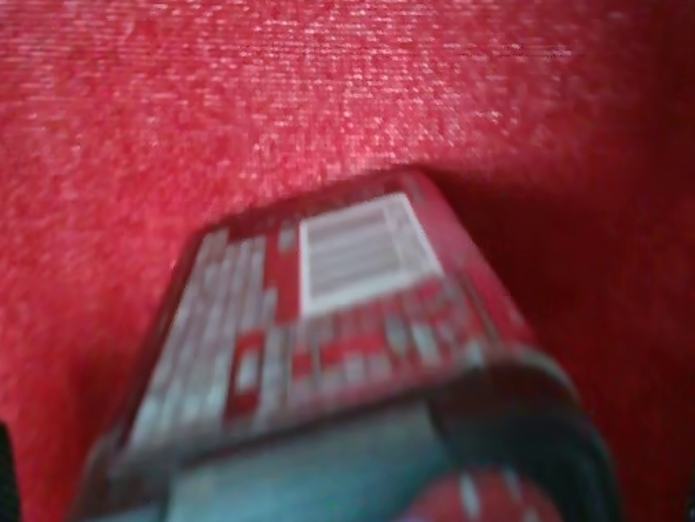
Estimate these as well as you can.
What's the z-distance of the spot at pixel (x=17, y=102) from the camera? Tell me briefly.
12.8 centimeters.

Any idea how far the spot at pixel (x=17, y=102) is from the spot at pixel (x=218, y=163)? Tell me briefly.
About 3.1 centimeters, straight-line.

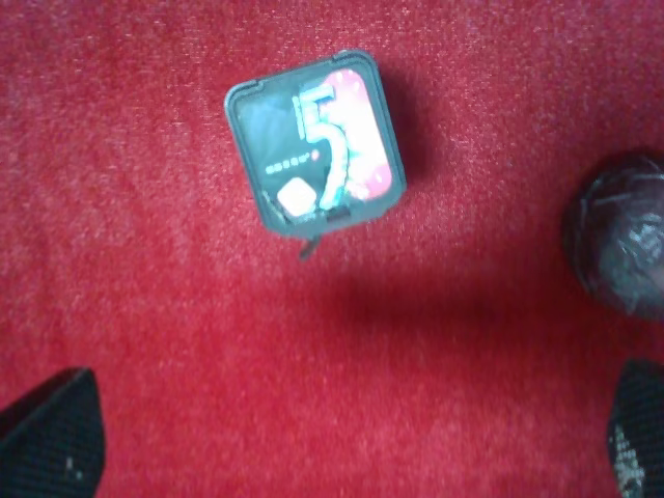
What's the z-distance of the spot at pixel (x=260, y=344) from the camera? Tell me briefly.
26.7 centimeters.

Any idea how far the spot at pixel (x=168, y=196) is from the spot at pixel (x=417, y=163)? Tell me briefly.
About 9.9 centimeters, straight-line.

